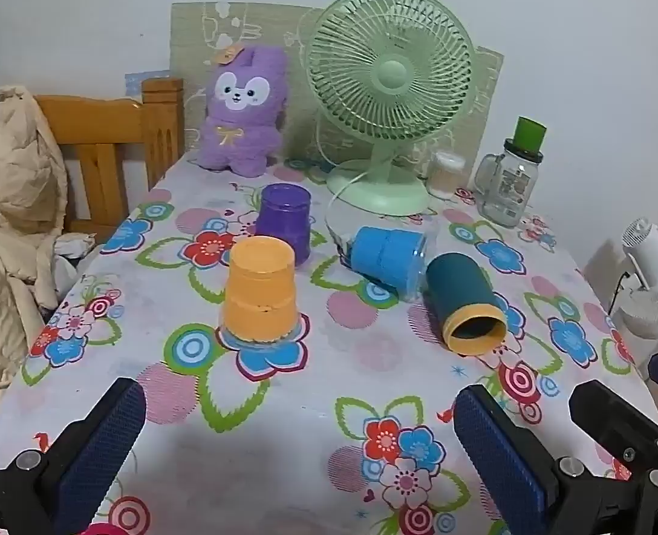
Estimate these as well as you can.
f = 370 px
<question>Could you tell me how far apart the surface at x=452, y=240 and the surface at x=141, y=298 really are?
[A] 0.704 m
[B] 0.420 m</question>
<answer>B</answer>
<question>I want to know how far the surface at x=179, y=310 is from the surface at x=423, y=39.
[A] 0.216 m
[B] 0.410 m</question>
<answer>B</answer>
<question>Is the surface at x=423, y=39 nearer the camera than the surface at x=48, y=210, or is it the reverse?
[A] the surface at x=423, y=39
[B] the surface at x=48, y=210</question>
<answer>A</answer>
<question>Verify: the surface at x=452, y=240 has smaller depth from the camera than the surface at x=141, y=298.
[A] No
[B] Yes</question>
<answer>A</answer>
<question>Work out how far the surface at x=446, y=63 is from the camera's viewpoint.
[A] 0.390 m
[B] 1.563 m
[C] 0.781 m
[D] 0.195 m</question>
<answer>A</answer>
